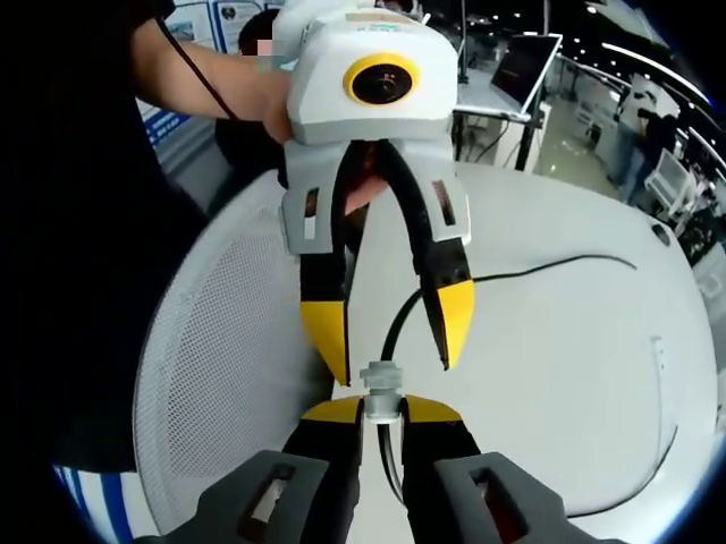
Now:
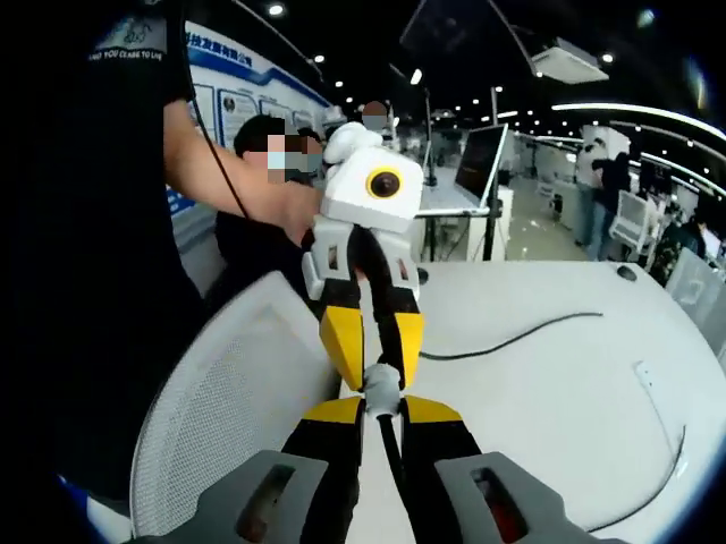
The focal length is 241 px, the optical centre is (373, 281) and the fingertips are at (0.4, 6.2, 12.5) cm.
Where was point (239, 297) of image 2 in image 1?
[231, 204]
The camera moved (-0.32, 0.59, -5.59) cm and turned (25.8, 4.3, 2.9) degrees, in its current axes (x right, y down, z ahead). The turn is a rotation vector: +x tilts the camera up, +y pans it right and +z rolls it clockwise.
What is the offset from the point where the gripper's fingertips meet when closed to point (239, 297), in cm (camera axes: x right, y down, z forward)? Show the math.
Same point in image 1: (231, 204)
Lens distortion: too large to triangulate
Depth ≈ 27.6 cm
Right of the camera ≈ -17.3 cm
Down from the camera ≈ 2.1 cm
Offset = (right, down, depth) − fingertips = (-17.3, 2.1, 27.6) − (0.4, 6.2, 12.5) = (-17.7, -4.1, 15.1) cm
Would closing now pinch that exact spot? no
